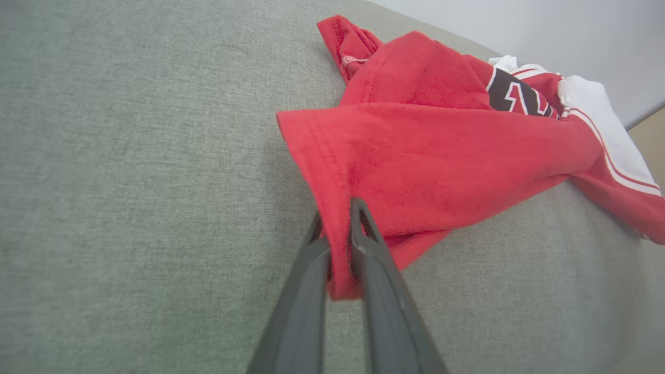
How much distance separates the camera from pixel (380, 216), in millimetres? approx. 126 millimetres
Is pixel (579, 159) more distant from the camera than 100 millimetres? yes
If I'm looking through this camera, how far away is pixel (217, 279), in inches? approx. 4.4 inches
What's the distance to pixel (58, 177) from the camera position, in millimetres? approx. 105 millimetres
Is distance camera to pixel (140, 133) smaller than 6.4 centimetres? no
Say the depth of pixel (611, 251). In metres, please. approx. 0.229 metres
